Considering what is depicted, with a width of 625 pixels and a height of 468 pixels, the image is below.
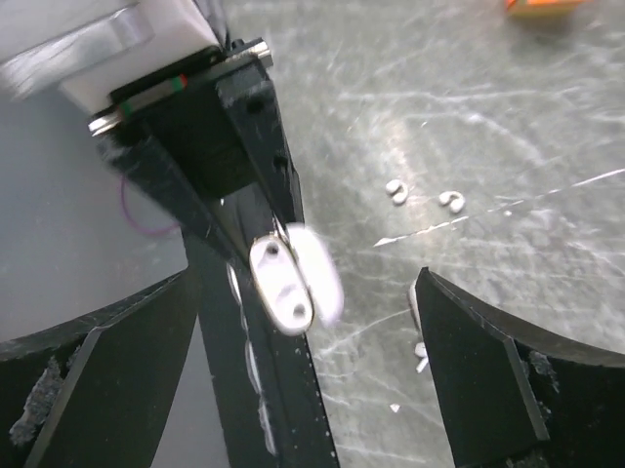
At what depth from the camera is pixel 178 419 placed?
433 millimetres

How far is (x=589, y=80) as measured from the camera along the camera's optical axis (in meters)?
0.441

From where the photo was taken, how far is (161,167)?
0.160 metres

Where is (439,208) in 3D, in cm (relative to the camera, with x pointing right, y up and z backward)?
(13.7, 2.7, -43.8)

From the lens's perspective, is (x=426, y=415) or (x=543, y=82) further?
(x=543, y=82)

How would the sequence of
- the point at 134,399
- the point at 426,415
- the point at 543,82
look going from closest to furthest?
the point at 134,399, the point at 426,415, the point at 543,82

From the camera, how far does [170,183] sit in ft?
0.549

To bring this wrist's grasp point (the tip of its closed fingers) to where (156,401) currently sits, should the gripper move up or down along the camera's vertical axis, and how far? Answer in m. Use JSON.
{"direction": "down", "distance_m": 0.032}

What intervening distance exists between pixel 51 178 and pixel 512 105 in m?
0.613

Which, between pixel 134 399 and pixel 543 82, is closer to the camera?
pixel 134 399

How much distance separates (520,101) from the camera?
17.67 inches

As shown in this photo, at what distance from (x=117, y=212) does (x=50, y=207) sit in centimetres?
10.7

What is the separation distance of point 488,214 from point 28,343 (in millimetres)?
431

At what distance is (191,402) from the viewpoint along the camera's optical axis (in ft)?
1.425

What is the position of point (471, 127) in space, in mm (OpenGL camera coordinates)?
(179, 124, -452)

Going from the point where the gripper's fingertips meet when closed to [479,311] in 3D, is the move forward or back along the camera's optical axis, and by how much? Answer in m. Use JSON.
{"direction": "back", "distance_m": 0.049}

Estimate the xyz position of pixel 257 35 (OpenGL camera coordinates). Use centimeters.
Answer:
(-8.6, 27.2, -52.9)

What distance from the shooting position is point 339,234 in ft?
1.478

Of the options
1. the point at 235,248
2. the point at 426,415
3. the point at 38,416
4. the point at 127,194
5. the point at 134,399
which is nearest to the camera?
the point at 38,416

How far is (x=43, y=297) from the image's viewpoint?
49.5 centimetres

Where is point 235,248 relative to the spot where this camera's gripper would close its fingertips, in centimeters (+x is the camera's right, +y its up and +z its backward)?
(-3.8, 1.0, -5.0)

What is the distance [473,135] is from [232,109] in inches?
14.64

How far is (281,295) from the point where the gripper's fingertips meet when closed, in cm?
5.4

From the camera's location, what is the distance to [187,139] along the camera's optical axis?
0.572 ft

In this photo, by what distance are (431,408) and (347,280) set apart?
6.26 inches

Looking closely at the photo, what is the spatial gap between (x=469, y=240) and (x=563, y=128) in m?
0.171
